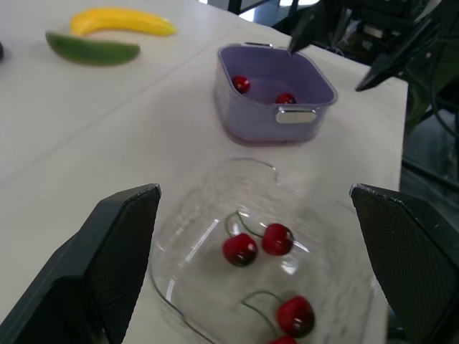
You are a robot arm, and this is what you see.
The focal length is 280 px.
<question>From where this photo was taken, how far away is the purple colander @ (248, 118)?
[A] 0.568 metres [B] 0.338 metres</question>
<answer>B</answer>
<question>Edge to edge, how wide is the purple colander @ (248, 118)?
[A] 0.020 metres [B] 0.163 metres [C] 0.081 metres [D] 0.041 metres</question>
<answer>B</answer>
